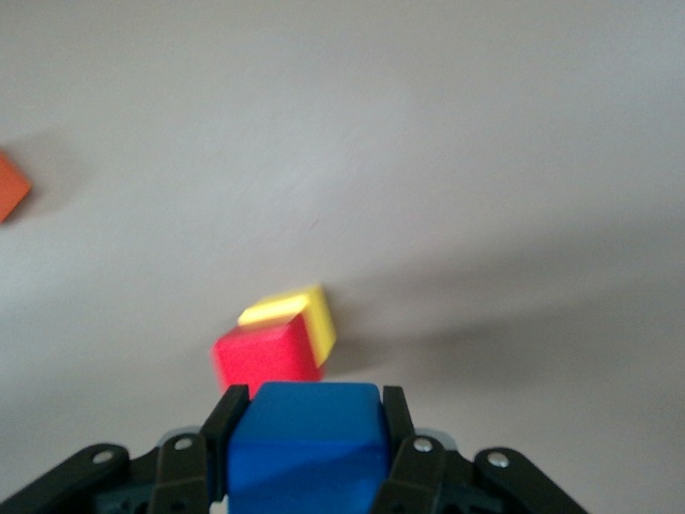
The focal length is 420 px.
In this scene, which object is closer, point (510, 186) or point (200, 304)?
point (510, 186)

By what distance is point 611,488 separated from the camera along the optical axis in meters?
0.320

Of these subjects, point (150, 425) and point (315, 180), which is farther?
point (150, 425)

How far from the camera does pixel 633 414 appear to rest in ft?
1.023

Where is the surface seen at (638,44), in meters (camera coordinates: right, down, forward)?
(0.202, -0.148, 0.283)

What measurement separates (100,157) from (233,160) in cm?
11.6

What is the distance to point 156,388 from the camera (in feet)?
1.178

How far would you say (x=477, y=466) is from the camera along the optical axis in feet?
0.346

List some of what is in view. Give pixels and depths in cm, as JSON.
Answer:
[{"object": "blue block", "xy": [307, 440], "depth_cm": 12.2}, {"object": "red block", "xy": [268, 356], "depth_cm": 24.8}]

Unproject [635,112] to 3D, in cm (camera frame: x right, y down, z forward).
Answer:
(20.4, -10.2, 28.8)

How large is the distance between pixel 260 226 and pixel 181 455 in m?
0.235

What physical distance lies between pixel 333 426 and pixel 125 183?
29.9 centimetres

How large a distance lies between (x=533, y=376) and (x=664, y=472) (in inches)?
4.79

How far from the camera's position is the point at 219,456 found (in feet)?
0.397

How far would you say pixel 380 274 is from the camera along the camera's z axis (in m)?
0.323

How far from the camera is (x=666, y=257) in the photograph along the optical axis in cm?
29.6

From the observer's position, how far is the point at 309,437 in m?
0.123

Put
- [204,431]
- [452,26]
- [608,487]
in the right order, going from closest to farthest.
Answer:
[204,431]
[452,26]
[608,487]
